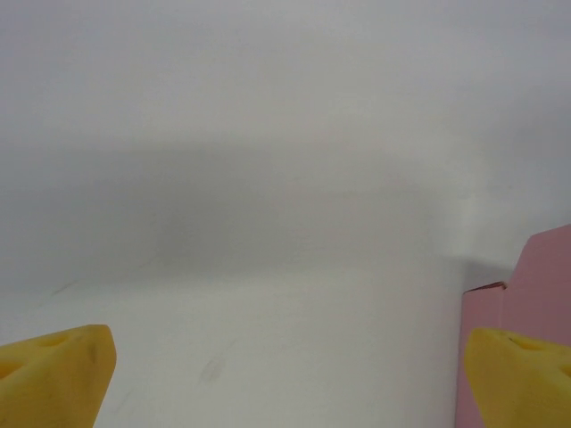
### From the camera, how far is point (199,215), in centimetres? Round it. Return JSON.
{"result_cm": 24}

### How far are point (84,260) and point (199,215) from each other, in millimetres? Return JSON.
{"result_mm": 75}

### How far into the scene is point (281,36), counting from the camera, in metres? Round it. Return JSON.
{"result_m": 0.31}

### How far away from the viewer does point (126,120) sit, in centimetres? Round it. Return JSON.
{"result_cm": 25}

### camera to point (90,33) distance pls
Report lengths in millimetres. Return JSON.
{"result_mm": 271}

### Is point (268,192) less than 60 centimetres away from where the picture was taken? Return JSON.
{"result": true}

